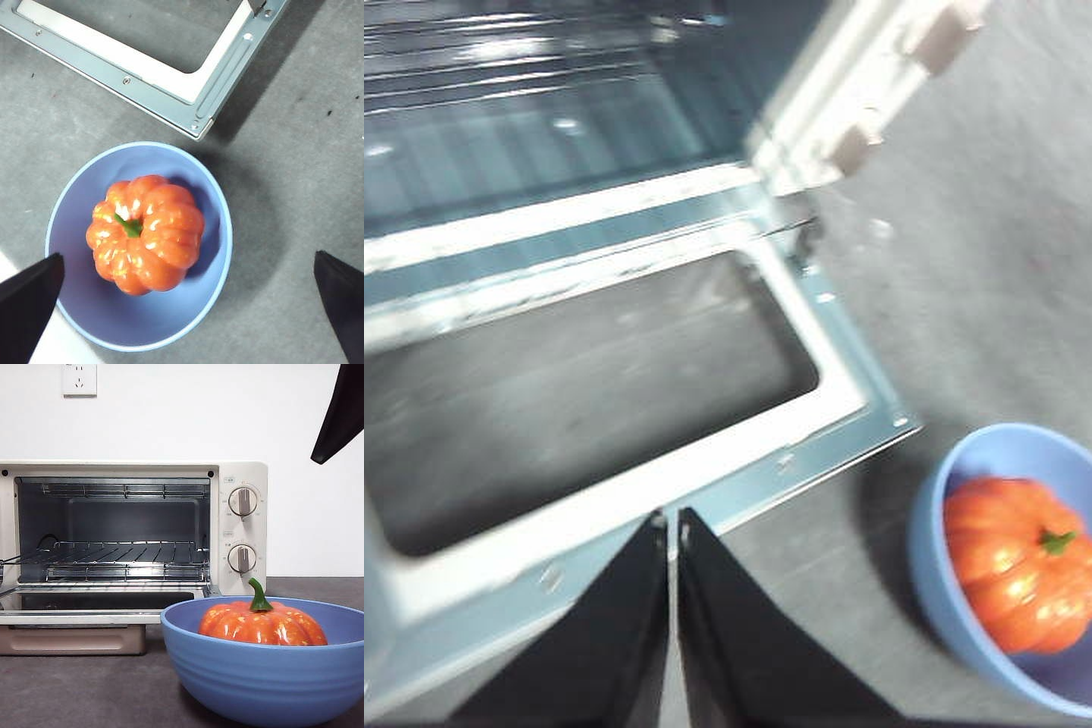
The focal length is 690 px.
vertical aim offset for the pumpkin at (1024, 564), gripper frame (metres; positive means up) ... -0.126
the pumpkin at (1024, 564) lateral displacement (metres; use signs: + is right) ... 0.159
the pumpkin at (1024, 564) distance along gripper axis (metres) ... 0.160
